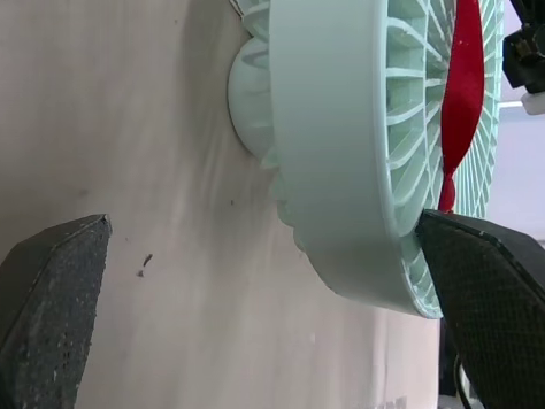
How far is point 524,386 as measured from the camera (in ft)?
0.23

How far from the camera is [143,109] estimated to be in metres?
0.11

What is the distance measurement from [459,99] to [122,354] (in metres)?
0.11

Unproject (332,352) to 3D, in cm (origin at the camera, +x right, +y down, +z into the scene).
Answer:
(2.8, 7.0, 21.7)

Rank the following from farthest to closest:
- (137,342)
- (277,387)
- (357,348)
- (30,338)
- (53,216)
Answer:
(357,348) → (277,387) → (137,342) → (53,216) → (30,338)

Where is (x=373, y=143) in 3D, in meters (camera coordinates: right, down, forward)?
(0.018, -0.011, 0.082)

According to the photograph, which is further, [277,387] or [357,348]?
[357,348]

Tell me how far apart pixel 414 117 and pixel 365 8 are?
0.03m

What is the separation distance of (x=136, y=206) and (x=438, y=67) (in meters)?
0.08

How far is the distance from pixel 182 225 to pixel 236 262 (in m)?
0.03

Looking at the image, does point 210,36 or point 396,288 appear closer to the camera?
point 396,288

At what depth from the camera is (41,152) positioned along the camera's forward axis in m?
0.09

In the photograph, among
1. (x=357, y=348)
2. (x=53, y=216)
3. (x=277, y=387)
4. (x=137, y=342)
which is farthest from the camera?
(x=357, y=348)

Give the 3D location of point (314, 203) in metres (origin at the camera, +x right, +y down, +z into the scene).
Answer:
(0.008, 0.000, 0.093)

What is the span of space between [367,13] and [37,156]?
2.62 inches

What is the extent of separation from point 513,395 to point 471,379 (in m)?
0.01

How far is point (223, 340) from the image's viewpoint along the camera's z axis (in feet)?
0.47

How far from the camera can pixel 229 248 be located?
0.471ft

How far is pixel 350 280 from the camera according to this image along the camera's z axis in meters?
0.11

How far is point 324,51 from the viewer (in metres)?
0.08

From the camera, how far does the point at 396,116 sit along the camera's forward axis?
0.291 ft

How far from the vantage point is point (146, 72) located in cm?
11.0

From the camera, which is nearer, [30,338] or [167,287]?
[30,338]
